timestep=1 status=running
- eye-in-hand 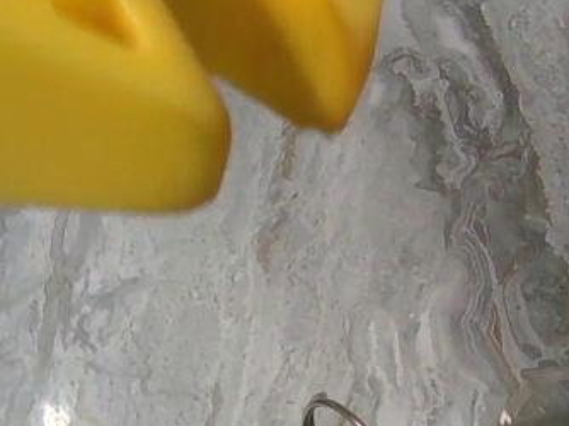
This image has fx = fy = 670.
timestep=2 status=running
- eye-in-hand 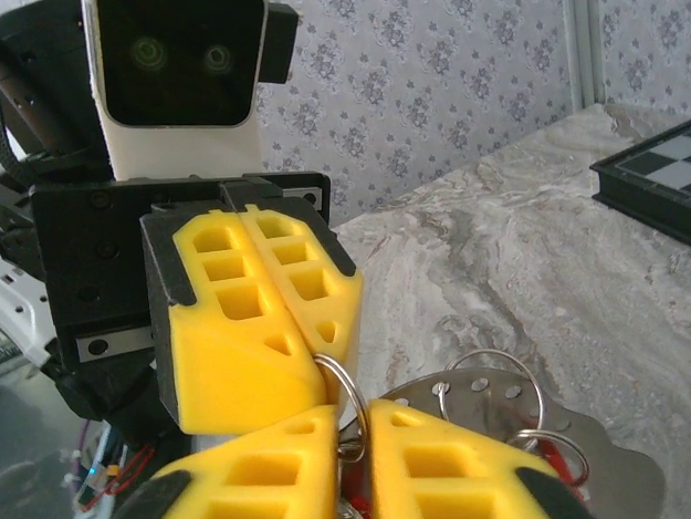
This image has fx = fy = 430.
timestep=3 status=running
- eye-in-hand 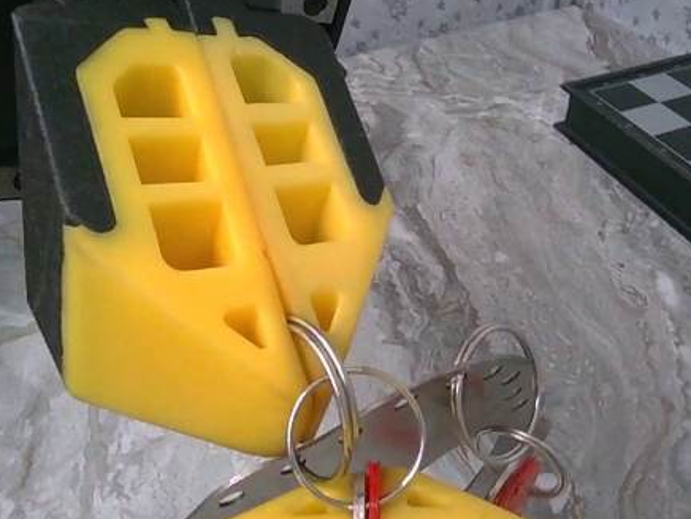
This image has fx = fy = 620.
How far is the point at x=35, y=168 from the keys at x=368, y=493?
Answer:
64 millimetres
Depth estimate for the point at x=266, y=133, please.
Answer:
98 millimetres
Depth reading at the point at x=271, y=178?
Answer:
93 millimetres
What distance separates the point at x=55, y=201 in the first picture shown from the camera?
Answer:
65 millimetres
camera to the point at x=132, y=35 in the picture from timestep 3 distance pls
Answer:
93 millimetres
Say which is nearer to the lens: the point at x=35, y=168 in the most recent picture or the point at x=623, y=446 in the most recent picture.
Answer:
The point at x=35, y=168 in the most recent picture
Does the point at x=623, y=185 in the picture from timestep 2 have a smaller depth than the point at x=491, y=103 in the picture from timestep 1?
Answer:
No
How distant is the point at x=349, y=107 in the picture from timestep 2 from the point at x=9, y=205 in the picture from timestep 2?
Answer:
521 millimetres
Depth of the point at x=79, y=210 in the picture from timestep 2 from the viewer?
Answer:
122 millimetres
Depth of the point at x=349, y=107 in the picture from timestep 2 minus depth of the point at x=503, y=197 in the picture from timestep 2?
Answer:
91 millimetres
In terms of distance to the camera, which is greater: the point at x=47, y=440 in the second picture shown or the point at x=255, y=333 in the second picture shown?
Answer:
The point at x=47, y=440 in the second picture shown
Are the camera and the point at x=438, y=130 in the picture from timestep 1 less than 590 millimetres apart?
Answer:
Yes
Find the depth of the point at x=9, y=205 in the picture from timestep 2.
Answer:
232 millimetres
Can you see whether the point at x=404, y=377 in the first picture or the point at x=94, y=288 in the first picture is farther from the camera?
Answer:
The point at x=94, y=288 in the first picture
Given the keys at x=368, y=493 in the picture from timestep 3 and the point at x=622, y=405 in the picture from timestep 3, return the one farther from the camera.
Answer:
The point at x=622, y=405 in the picture from timestep 3
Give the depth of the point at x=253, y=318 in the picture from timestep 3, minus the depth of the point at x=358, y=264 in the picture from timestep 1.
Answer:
-237 millimetres
